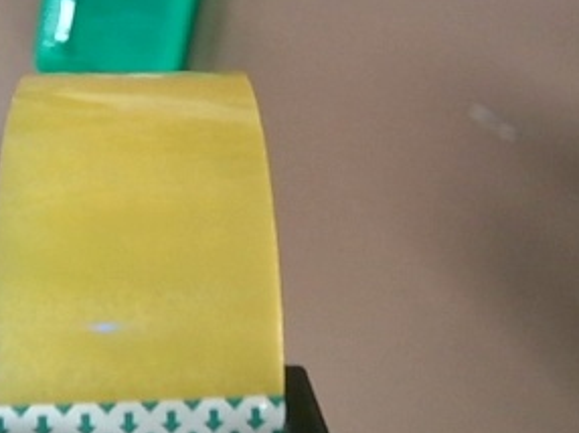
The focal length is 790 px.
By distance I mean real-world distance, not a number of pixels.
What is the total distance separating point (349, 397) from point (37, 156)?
17.99 inches

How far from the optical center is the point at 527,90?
43.7 cm

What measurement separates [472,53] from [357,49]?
0.091m

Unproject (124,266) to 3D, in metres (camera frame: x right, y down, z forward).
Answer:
(-0.029, 0.008, 0.135)

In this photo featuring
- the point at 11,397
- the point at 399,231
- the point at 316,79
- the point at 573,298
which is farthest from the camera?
the point at 316,79

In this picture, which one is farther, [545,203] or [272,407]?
[545,203]

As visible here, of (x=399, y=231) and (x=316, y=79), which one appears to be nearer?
(x=399, y=231)

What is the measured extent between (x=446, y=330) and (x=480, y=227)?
0.071 meters

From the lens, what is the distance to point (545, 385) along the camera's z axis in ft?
1.488

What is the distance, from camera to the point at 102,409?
13.2cm

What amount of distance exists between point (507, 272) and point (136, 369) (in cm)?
36.1

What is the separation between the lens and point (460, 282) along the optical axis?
48.7cm

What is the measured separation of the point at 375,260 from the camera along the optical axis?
536 mm

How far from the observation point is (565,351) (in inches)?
17.37

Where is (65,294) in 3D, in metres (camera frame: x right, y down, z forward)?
(-0.038, 0.013, 0.132)

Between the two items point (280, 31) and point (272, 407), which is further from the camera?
point (280, 31)

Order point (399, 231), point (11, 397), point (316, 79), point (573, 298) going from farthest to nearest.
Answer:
point (316, 79) → point (399, 231) → point (573, 298) → point (11, 397)

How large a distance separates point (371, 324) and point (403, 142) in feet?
0.416

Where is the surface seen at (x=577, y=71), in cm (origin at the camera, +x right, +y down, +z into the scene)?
(14.8, -7.6, 41.5)

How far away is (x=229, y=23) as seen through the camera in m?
0.624

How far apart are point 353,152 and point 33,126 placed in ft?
1.332

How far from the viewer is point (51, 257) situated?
134 mm

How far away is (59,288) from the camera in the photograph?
0.132m
